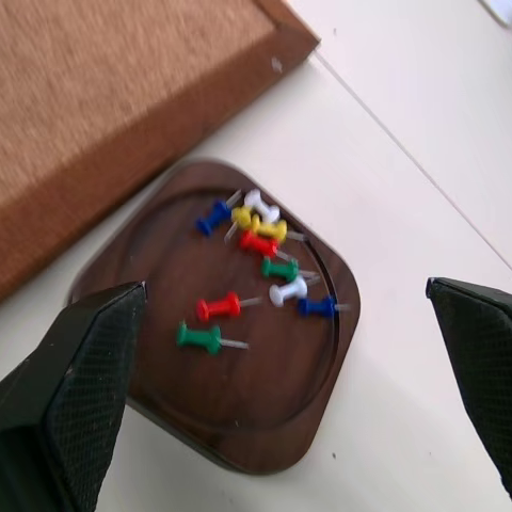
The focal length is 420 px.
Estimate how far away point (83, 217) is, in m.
0.130
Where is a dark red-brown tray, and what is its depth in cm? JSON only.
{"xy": [248, 408], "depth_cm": 15.3}
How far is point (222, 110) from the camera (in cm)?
17.7
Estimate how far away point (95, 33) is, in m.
0.158
